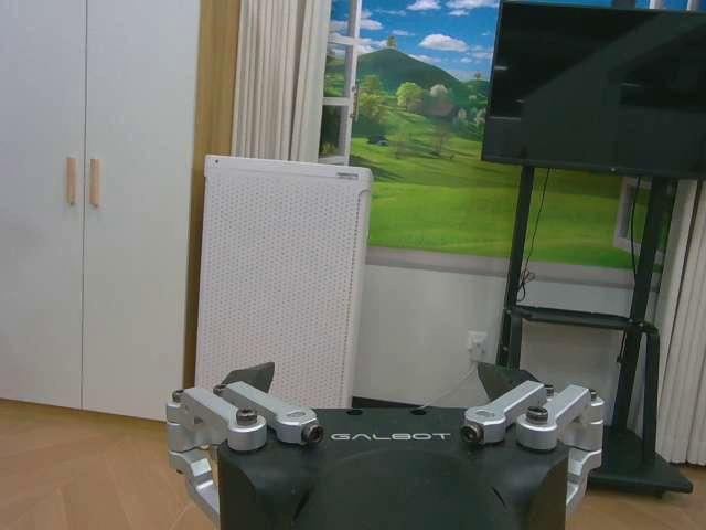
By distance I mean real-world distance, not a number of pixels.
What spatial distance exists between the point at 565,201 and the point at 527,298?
0.443 m

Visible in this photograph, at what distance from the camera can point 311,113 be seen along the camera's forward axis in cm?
176.3

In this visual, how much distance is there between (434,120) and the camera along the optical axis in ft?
6.068

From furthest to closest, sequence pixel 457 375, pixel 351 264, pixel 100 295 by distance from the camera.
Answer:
pixel 457 375 > pixel 100 295 > pixel 351 264

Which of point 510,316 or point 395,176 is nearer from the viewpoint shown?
point 510,316

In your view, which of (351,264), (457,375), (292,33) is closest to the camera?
(351,264)

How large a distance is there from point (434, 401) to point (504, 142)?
1145 millimetres

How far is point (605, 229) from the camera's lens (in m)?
1.825

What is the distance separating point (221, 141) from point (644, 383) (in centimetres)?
188.2

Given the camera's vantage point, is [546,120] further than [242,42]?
No

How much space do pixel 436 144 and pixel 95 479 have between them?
175.6 cm

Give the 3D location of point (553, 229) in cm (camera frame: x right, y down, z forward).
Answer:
(85.4, -18.3, 184.8)

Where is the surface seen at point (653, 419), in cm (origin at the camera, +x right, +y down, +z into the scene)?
(112.3, 55.1, 160.9)

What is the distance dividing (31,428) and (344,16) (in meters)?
2.050

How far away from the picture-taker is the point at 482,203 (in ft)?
6.130

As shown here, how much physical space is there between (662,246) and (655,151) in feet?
1.488

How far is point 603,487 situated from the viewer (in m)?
1.573

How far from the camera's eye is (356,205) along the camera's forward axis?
141.4cm

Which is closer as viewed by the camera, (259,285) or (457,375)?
(259,285)

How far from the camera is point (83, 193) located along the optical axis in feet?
5.018

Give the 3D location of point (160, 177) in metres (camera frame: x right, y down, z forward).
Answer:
(-0.670, -0.328, 1.497)

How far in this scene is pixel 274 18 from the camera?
172.9cm

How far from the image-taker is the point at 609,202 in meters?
1.810
